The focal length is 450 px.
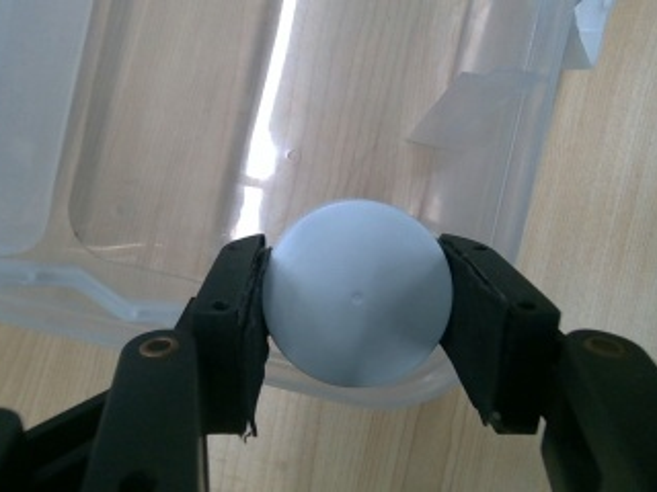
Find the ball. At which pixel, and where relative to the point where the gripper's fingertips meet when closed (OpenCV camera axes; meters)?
(356, 292), offset (0.001, 0.001, -0.033)

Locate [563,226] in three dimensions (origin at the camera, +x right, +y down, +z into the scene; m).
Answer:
(0.115, -0.010, 0.225)

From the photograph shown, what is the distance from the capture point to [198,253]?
220mm

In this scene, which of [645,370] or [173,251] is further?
[173,251]

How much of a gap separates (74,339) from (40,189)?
0.256ft

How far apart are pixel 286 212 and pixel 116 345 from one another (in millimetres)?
110

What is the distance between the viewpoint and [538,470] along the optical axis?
227 mm

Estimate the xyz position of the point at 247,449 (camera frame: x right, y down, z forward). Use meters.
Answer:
(-0.041, 0.104, 0.223)

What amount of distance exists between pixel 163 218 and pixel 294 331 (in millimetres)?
160

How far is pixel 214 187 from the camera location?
0.219 m

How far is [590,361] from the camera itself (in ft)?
0.214

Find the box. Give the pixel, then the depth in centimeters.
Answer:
(25, 154), 21.6 centimeters

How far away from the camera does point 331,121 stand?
0.220 m

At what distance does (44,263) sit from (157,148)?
0.082m

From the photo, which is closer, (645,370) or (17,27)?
(645,370)

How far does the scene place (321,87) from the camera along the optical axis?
0.219 m

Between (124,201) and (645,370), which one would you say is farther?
(124,201)

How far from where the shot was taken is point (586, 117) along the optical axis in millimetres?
223

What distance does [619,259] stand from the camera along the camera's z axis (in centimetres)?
22.6
